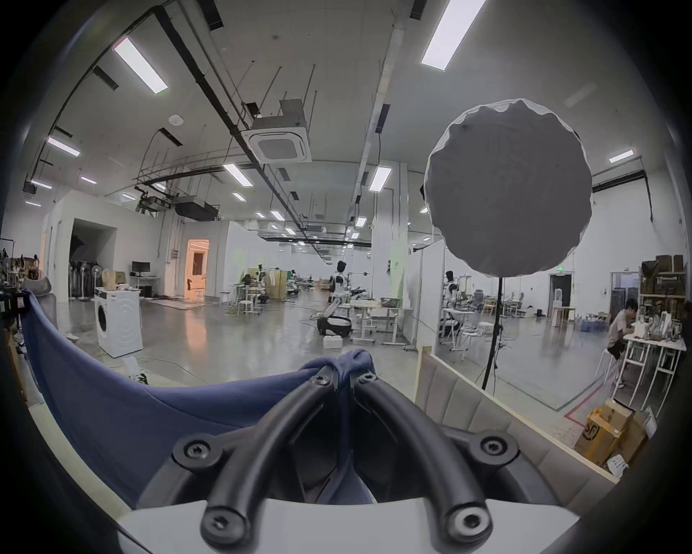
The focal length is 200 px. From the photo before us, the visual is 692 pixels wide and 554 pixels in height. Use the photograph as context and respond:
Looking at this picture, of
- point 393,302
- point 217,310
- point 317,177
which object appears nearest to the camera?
point 393,302

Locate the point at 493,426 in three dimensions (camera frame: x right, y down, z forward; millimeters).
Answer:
(445, 449, 398)

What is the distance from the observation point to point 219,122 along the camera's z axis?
12.262 ft

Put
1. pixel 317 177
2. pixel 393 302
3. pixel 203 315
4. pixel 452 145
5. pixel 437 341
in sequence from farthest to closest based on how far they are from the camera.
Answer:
pixel 317 177, pixel 203 315, pixel 393 302, pixel 437 341, pixel 452 145

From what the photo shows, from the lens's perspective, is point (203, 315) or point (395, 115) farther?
point (203, 315)

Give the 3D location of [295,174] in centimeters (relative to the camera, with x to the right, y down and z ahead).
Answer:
(-181.6, -371.4, 664.5)

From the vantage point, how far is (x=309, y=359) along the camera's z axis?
289.0 cm

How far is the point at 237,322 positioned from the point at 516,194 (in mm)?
5261

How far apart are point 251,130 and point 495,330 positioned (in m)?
3.77

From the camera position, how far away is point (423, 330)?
10.061 feet

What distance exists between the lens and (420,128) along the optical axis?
13.437 feet

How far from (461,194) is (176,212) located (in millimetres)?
8107

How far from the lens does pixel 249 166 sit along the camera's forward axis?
4121 mm

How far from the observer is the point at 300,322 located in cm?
502.1

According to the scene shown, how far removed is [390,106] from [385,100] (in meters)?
0.21

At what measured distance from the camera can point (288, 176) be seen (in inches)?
265.62

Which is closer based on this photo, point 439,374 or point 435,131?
point 439,374

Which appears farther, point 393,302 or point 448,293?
point 448,293

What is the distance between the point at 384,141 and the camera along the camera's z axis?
192.50 inches

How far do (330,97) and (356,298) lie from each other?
4.60m

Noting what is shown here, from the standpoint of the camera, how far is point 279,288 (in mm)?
6780

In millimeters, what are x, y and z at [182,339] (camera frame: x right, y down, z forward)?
(-2877, 1089, 2744)

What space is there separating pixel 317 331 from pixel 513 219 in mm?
4242
